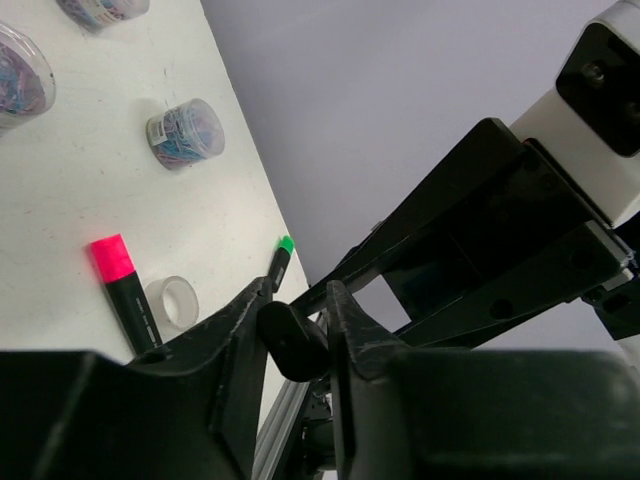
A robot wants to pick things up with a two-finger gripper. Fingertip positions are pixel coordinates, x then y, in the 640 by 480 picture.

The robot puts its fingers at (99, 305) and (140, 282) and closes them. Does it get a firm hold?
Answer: Yes

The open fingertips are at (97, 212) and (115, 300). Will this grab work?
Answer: No

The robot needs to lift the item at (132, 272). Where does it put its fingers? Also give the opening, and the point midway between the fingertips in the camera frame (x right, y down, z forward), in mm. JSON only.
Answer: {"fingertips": [[91, 300], [143, 277]], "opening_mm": 55, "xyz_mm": [-152, 35, 307]}

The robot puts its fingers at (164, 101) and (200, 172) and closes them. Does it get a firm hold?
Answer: Yes

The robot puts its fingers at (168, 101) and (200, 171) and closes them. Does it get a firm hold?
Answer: Yes

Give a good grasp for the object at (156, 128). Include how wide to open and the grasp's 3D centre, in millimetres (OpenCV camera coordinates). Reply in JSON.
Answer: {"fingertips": [[165, 99], [202, 173]], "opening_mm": 80, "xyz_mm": [-132, -110, 404]}

